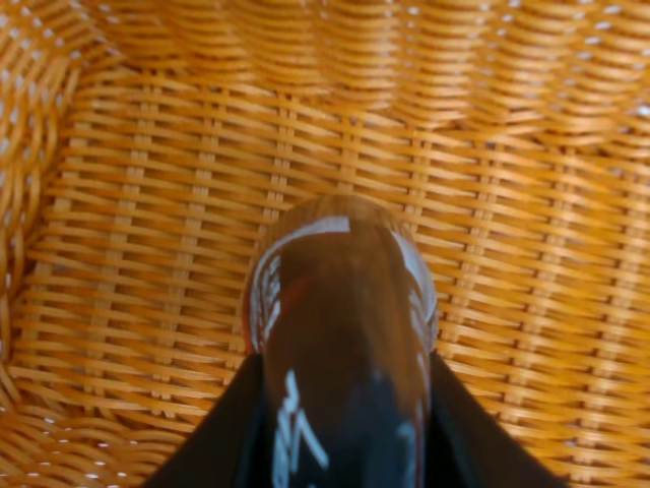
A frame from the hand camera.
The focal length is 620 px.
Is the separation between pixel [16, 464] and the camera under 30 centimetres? Yes
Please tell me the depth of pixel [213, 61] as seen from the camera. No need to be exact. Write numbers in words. Twenty centimetres
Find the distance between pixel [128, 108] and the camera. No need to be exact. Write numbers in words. Twenty-one centimetres
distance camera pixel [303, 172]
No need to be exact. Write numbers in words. Twenty centimetres
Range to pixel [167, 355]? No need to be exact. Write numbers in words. Twenty centimetres
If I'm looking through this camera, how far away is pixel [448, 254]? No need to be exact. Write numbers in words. Twenty centimetres
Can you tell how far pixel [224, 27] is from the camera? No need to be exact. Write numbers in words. Eighteen centimetres
